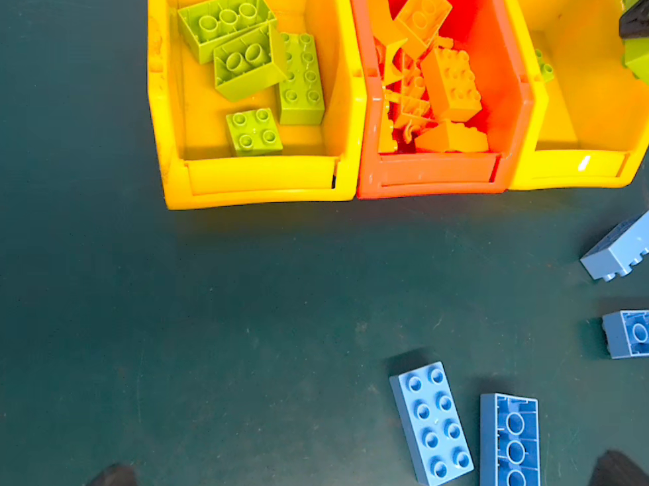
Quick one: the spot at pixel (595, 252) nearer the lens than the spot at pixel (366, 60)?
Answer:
no
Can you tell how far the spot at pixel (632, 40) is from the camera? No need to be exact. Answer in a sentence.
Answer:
Measured from the camera, the spot at pixel (632, 40) is 26 centimetres away.
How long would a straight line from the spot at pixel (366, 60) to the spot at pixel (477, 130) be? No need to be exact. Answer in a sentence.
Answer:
The distance of the spot at pixel (366, 60) from the spot at pixel (477, 130) is about 11 centimetres.
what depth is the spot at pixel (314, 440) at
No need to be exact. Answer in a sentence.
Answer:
The camera sees the spot at pixel (314, 440) at a depth of 28 centimetres.
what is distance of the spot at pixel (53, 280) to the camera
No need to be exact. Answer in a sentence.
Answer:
In this image, the depth of the spot at pixel (53, 280) is roughly 28 centimetres.
